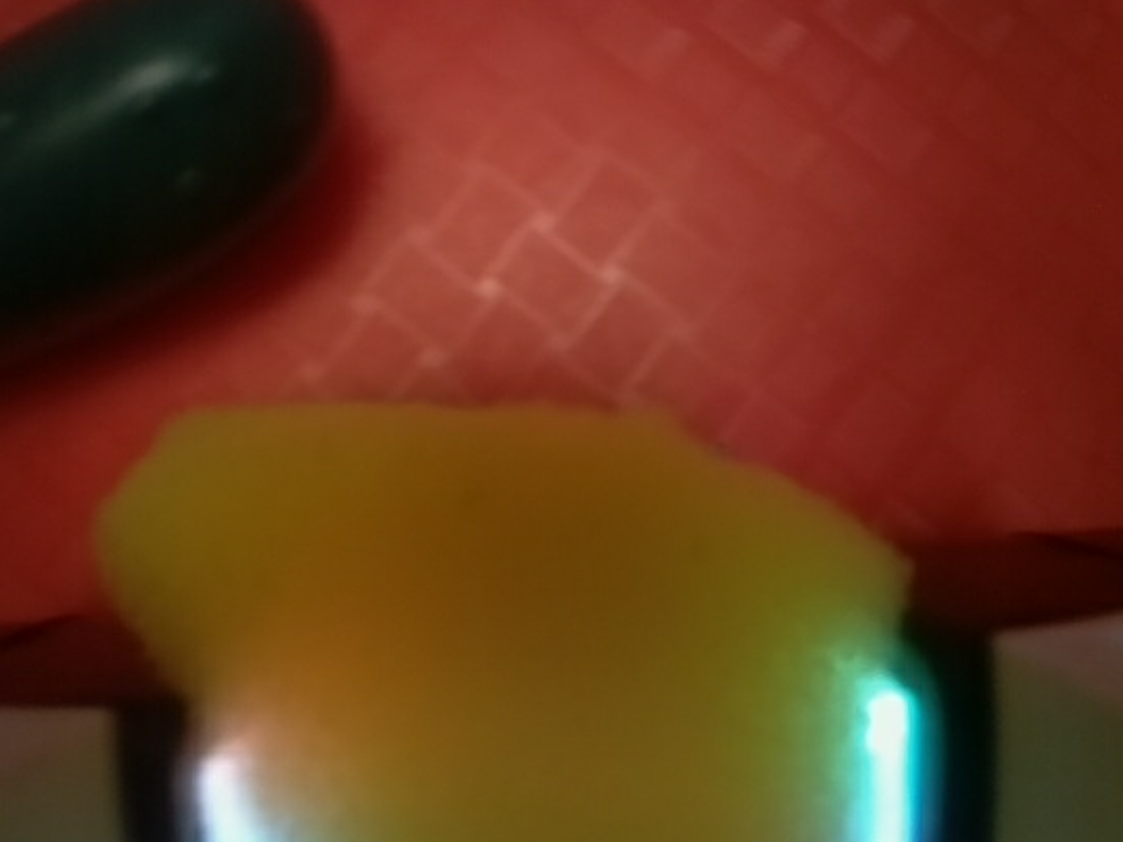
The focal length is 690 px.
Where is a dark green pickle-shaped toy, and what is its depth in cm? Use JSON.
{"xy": [87, 154], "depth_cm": 4.3}
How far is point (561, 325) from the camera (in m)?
0.063
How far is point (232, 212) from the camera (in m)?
0.047
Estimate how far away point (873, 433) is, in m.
0.066
